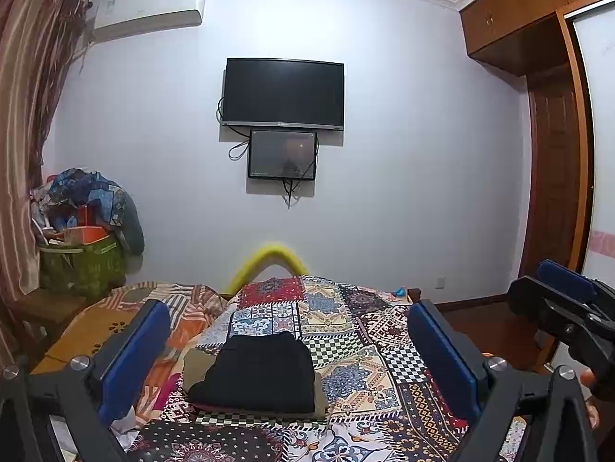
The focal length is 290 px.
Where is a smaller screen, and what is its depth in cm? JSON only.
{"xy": [283, 155], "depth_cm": 164.7}
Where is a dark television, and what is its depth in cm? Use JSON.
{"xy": [284, 93], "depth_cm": 159.0}
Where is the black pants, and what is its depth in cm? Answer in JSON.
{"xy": [257, 373], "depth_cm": 53.5}
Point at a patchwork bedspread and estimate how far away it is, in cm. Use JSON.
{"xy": [348, 448], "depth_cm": 36.7}
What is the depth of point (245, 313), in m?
0.91
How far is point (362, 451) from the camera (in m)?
0.35
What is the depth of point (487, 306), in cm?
195.2
